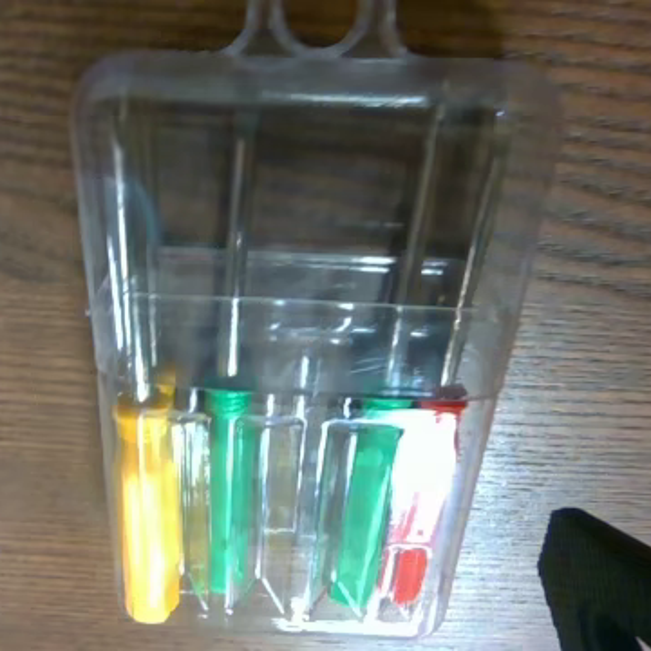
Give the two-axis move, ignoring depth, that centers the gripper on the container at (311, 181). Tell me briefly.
The move is 1.0 cm to the right and 5.0 cm up.
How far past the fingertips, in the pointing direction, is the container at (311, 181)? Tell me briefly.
3.5 cm.
